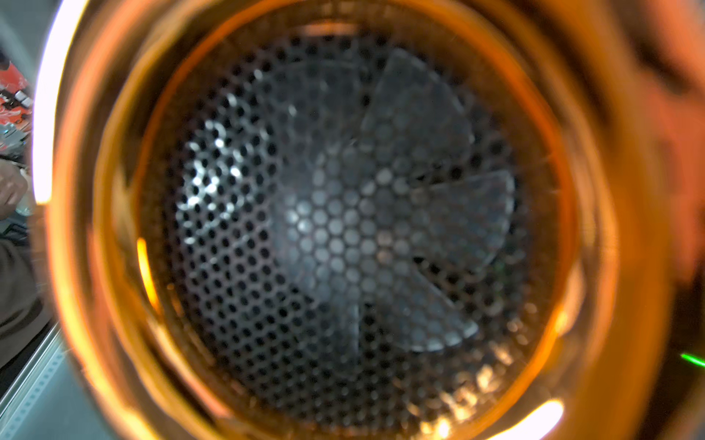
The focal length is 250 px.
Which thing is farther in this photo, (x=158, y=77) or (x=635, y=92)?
(x=158, y=77)

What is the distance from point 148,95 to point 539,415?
176 mm

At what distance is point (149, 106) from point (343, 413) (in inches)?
5.50

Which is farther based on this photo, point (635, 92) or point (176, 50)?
point (176, 50)

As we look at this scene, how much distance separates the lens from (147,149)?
102 millimetres

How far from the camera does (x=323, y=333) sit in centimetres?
10.1

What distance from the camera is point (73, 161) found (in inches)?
3.40

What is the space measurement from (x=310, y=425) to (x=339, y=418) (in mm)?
28

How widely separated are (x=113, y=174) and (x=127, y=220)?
0.060 feet

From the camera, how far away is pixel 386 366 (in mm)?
99

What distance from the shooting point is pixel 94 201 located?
0.303ft

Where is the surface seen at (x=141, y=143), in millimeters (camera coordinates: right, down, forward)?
(-83, -26, 100)

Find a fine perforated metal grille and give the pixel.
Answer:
(344, 229)

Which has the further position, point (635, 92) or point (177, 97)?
point (177, 97)

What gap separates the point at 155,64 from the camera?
0.09 metres

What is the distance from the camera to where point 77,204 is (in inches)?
3.51

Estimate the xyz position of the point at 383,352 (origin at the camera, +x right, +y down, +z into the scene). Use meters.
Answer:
(0.015, 0.052, 0.098)

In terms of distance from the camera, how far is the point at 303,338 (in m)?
0.10
